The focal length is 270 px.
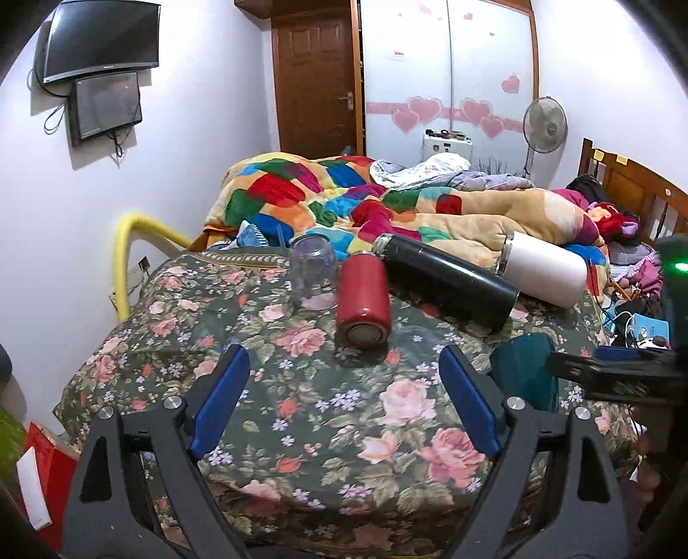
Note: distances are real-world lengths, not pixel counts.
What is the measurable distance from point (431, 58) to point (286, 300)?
2176 mm

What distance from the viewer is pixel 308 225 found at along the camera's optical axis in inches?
27.10

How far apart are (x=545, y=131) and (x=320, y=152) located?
2.18 meters

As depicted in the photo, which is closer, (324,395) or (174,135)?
(324,395)

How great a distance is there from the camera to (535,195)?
0.59m

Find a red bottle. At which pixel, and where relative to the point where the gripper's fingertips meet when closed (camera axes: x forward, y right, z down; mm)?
(363, 297), offset (148, 21, -14)

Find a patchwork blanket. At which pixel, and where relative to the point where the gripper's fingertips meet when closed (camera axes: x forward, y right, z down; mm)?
[344,194], offset (778, 2, -330)

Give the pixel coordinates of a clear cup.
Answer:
(312,273)

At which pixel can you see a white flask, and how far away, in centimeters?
(544, 269), 28.2 centimeters

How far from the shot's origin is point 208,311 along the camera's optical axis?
37.6 centimetres

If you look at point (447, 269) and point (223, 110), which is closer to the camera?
point (447, 269)

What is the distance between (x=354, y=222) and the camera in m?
0.77

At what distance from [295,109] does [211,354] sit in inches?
109.80

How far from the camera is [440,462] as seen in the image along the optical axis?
18.3 centimetres

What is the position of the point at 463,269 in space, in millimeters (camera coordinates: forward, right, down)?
(297, 144, -10)

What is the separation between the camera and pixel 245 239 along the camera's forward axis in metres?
0.64

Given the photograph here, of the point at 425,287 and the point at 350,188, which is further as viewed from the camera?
the point at 350,188

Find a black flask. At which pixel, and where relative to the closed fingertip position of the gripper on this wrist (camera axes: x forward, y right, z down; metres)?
(447, 280), offset (0.170, 0.124, -0.032)

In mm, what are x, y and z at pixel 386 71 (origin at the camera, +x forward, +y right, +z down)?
(1583, 329, -1602)

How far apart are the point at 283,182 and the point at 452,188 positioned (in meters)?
0.54

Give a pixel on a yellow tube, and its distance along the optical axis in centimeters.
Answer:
[125, 258], 89.0 centimeters

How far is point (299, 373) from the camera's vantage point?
10.82 inches

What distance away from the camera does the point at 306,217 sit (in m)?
0.71
